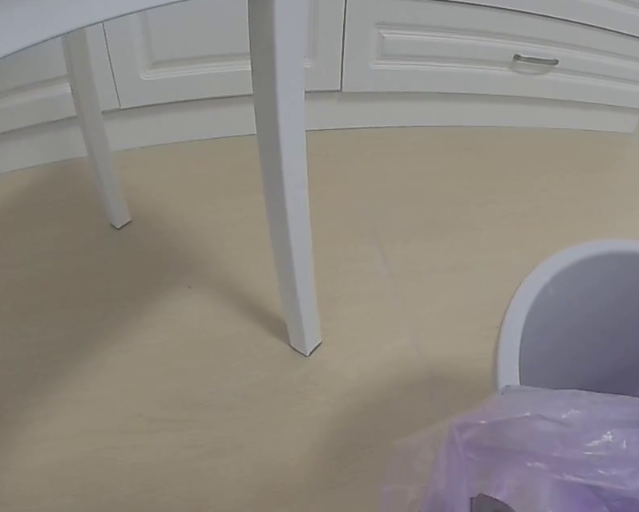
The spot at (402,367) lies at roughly 433 millimeters from the camera.
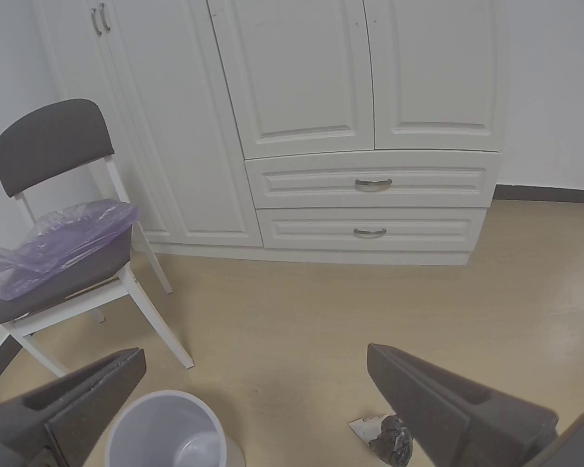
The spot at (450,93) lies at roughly 538 millimeters from the camera.
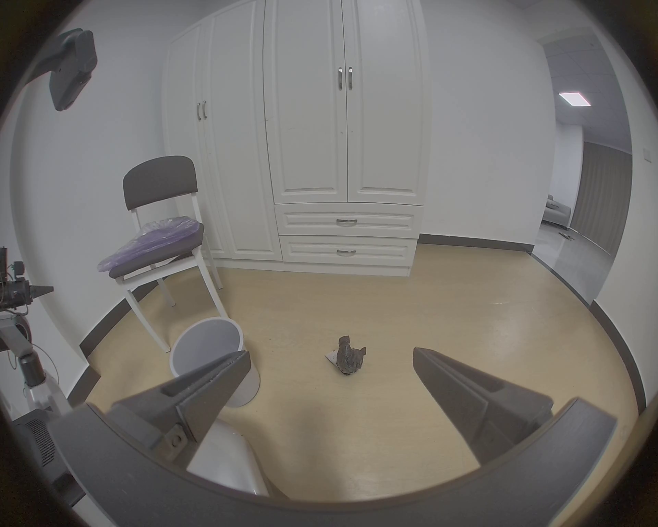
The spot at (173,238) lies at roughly 499 millimeters from the camera.
